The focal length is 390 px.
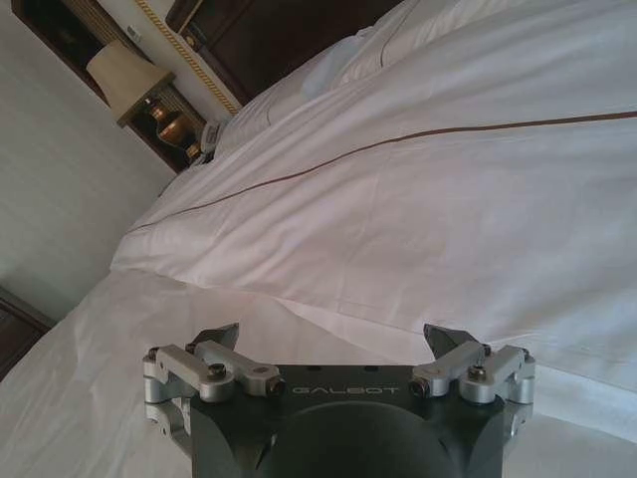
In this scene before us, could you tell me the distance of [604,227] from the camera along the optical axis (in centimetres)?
22.2

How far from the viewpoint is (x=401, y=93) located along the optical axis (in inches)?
17.49

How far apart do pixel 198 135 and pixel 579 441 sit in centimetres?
240.2

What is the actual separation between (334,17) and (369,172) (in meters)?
1.14

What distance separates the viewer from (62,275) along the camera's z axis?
3.01 m

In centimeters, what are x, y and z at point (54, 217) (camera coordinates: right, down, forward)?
(-199.7, -19.0, 297.9)

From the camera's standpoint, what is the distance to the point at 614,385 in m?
0.19

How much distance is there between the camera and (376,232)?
1.130 ft

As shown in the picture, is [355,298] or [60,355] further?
[60,355]

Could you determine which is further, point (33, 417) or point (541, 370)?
point (33, 417)

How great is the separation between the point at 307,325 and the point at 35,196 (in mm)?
3283

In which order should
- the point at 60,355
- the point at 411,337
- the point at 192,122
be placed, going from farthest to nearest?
1. the point at 192,122
2. the point at 60,355
3. the point at 411,337

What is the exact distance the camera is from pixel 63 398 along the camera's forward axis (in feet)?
2.35

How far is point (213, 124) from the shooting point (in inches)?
83.70

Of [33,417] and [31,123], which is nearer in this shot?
[33,417]

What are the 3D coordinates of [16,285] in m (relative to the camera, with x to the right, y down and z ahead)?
(-2.188, 0.317, 2.847)

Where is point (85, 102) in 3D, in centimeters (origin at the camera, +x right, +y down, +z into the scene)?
(-182.9, -112.2, 309.4)

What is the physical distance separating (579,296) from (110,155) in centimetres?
357.5

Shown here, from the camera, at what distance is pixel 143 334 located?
0.70m

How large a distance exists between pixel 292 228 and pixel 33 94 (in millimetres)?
3394

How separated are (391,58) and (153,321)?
711 mm

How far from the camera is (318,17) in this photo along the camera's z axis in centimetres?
133.8

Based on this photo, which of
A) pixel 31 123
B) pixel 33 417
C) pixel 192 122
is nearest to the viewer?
pixel 33 417
